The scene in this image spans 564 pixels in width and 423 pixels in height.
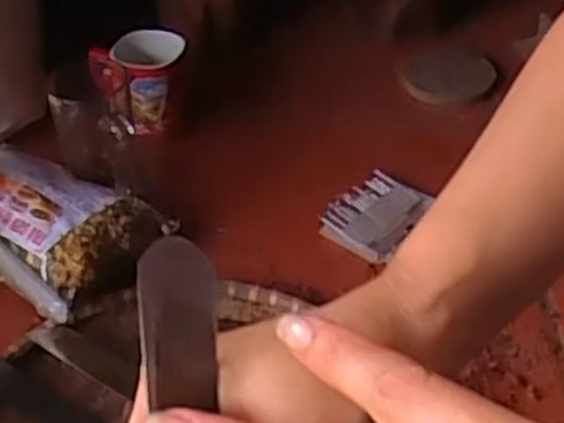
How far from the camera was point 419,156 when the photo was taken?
89.1 centimetres

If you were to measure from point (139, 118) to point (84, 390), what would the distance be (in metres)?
0.325

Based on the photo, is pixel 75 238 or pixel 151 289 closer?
pixel 151 289

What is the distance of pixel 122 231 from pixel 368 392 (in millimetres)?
497

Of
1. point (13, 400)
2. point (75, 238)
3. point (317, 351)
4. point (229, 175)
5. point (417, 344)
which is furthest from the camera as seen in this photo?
point (229, 175)

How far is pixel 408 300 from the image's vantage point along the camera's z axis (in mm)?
267

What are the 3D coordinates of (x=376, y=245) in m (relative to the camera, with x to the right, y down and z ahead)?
(0.079, 0.029, 0.749)

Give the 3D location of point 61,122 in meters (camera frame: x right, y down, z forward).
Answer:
(-0.211, -0.085, 0.792)

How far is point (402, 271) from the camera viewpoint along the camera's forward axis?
274 millimetres

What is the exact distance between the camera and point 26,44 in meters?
0.860

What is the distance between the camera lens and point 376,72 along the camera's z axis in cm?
97.7

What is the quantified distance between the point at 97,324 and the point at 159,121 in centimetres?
26.2

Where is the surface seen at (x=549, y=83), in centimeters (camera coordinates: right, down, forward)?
(9.5, -4.6, 31.9)

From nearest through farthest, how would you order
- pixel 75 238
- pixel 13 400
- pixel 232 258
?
pixel 13 400 < pixel 75 238 < pixel 232 258

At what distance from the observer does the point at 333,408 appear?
23.9 centimetres

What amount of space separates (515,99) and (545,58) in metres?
0.022

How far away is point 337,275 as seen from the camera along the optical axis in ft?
2.441

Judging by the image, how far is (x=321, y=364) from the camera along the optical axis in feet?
0.765

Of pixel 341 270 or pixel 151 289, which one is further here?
pixel 341 270

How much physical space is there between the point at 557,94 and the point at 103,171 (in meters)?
0.533

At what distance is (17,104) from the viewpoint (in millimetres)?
848

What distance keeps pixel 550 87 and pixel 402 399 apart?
15.5cm

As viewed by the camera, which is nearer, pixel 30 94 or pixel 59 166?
pixel 59 166
